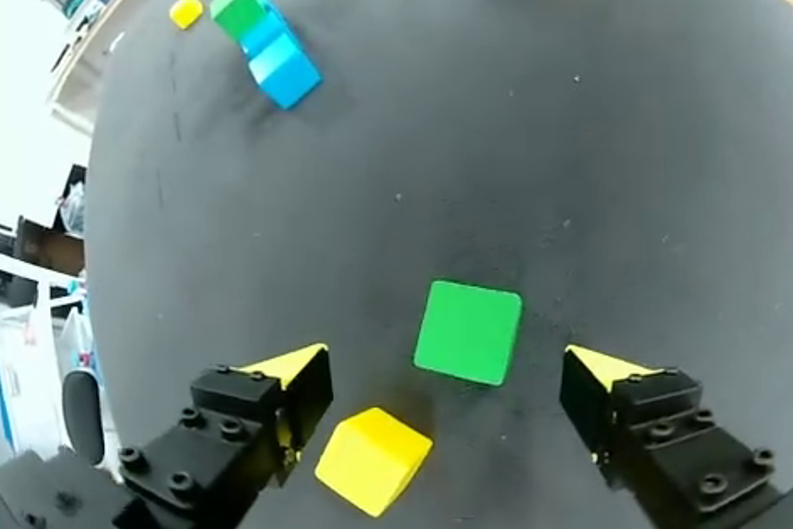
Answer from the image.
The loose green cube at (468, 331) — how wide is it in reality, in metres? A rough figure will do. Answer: 0.03 meters or so.
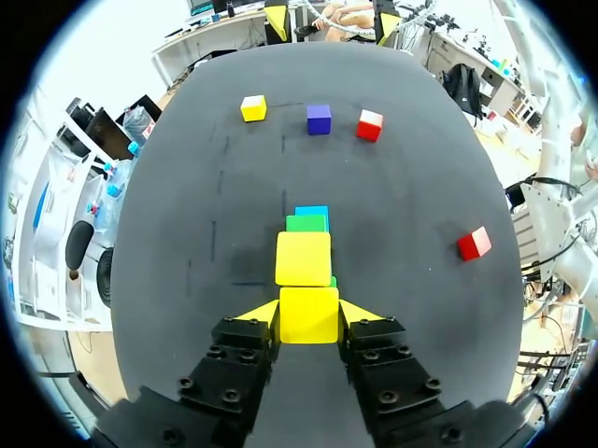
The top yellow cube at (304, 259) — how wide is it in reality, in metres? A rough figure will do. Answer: 0.03 meters or so.
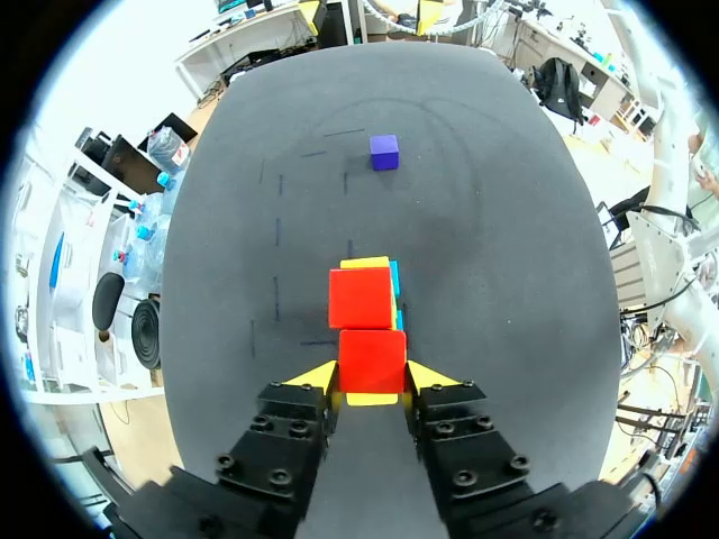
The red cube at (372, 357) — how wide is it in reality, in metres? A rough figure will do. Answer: 0.03 meters or so.
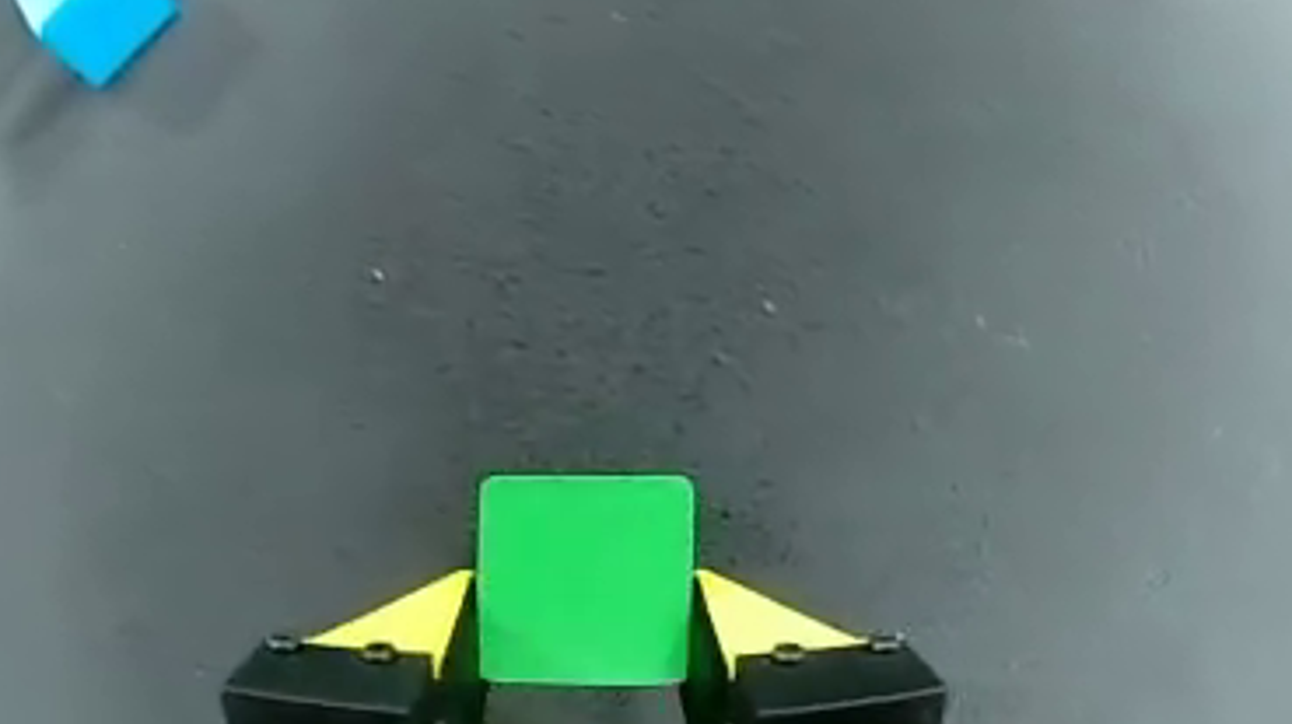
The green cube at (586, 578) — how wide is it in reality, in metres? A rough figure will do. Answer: 0.03 meters or so.
